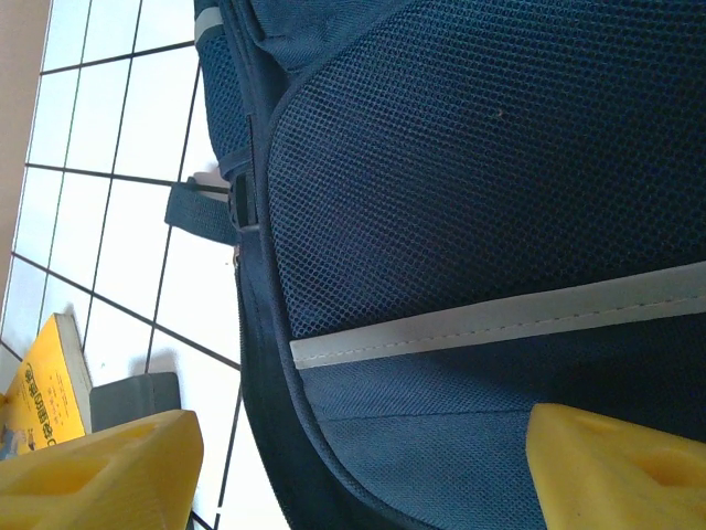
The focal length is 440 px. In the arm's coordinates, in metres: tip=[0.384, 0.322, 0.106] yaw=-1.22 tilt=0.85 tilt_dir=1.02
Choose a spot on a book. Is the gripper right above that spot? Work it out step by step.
Book: pixel (44, 387)
Spot straight below the gripper: (500, 389)
Offset right in the image ≈ -0.392 m
Offset up in the image ≈ -0.015 m
Image right, in the arm's axes = (cos(yaw), sin(yaw)) = (cos(-1.22), sin(-1.22)) = (0.344, -0.939)
Image up, in the arm's axes = (-sin(yaw), cos(yaw)) = (0.939, 0.344)
Move = offset right × image right + offset up × image up = -0.392 × (0.344, -0.939) + (-0.015) × (0.939, 0.344) = (-0.149, 0.363) m
New position = tip + move = (0.384, 0.322) + (-0.149, 0.363) = (0.235, 0.685) m
Length of the move = √((-0.149)² + 0.363²) = 0.392 m
Lined up (within 0.02 m)? 0.392 ≥ 0.02, so no
